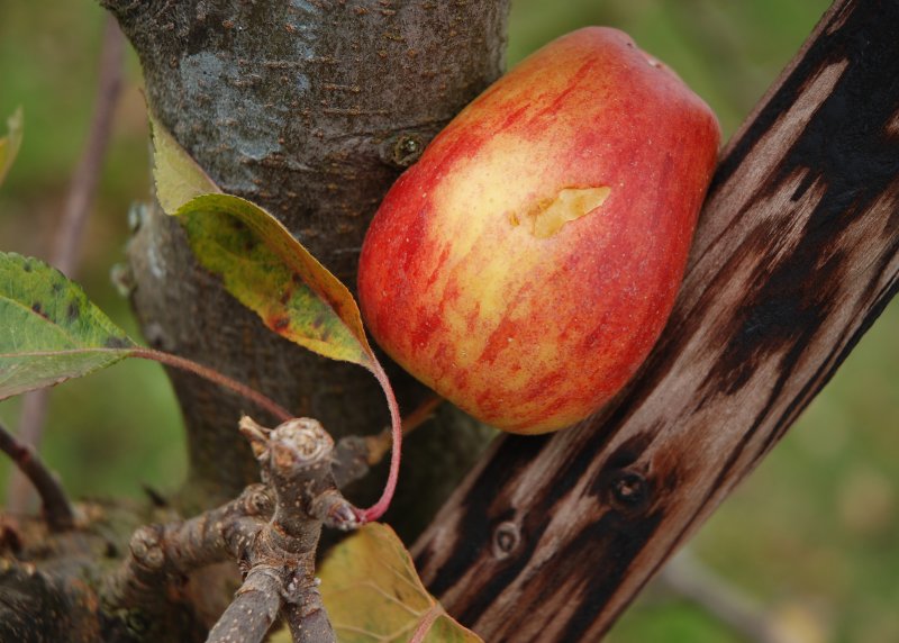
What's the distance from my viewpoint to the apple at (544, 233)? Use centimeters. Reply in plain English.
The camera is 25.9 cm from the apple at (544, 233).

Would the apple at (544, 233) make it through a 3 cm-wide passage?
nope

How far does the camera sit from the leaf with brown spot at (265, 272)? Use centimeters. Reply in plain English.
That's 28.3 cm.

